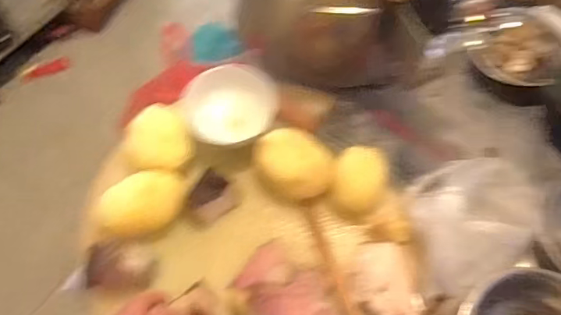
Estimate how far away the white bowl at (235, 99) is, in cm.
61.1
